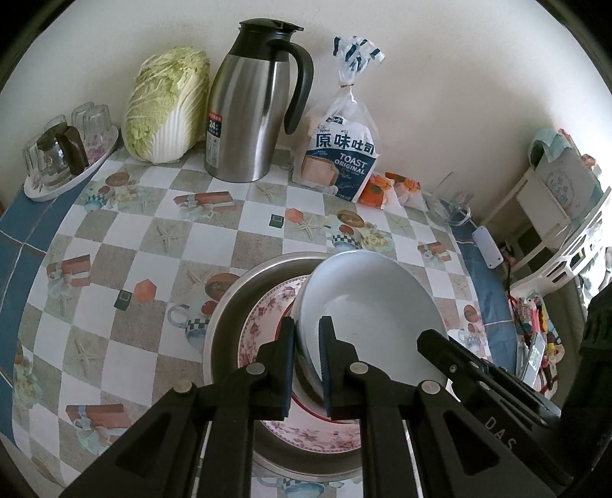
Measured from the camera, is the point at (467, 181) farther than the point at (374, 116)? Write 1 for yes and 0 for no. Answer: 1
Give me the range from the camera to the point at (354, 121). Use a full sentence. Answer: The photo places the point at (354, 121) at a depth of 31.4 centimeters.
How far from the point at (342, 310) is the point at (374, 116)? Use a full sentence. Answer: Taking depth into account, the point at (374, 116) and the point at (342, 310) are 45.0 centimeters apart.
What depth does the camera see the point at (342, 310) at? Use a full sentence. Answer: The photo places the point at (342, 310) at a depth of 16.3 centimeters.
What's the camera's distance to the point at (337, 396)? Use a full sentence. Answer: Relative to the camera, the point at (337, 396) sits at a depth of 6.8 centimeters.
Would the point at (128, 372) be more than 10 centimeters from the camera in this shot? Write 1 for yes and 0 for no. Answer: 1
